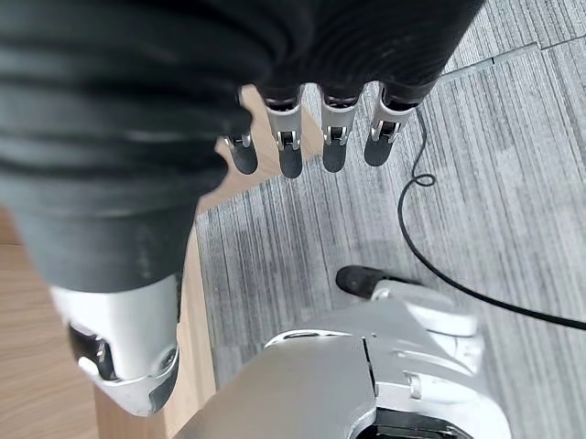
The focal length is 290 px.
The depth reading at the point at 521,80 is 54.2 cm.
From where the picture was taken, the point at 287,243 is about 68.8 cm away.
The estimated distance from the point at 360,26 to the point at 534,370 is 66.1 cm.
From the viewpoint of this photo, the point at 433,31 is 6.6 cm away.
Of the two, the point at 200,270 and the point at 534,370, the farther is the point at 200,270.
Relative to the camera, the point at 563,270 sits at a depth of 49.1 cm.
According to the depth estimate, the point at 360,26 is 6.1 cm from the camera.
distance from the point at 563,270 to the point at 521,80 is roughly 35.7 cm
